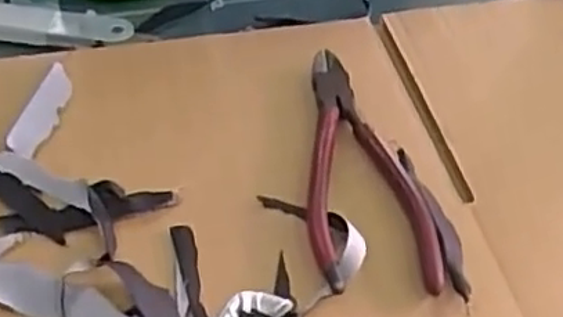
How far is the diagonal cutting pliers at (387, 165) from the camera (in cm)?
40.6
